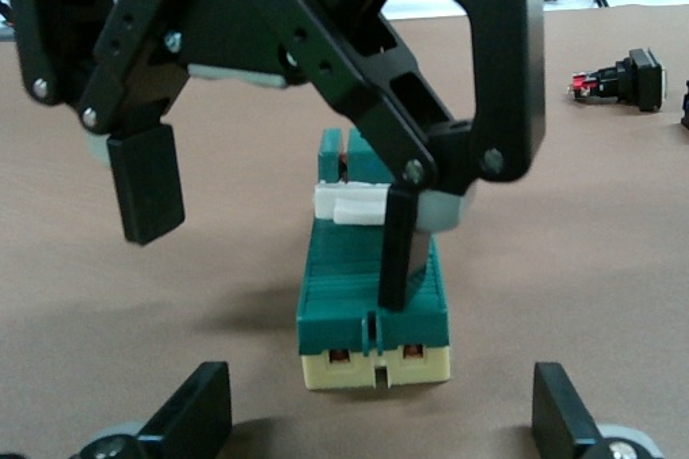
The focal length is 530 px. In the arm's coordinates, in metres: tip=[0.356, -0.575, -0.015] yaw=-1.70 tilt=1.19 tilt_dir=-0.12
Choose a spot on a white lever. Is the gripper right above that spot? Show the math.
White lever: pixel (349, 204)
Going straight down, the gripper lands at: (380, 393)
Gap right in the image ≈ -0.008 m
Gap up in the image ≈ 0.032 m
Image right, in the arm's axes = (cos(yaw), sin(yaw)) = (cos(-1.70), sin(-1.70)) = (-0.129, -0.992)
Image up, in the arm's axes = (-sin(yaw), cos(yaw)) = (0.992, -0.129)
Move = gap right * image right + gap up * image up = -0.008 * (-0.129, -0.992) + 0.032 * (0.992, -0.129) = (0.033, 0.004) m
New position = tip + move = (0.356, -0.575) + (0.033, 0.004) = (0.389, -0.571) m
Length of the move = sqrt(0.033^2 + 0.004^2) = 0.033 m
Lined up (within 0.02 m)? 0.033 >= 0.02, so no
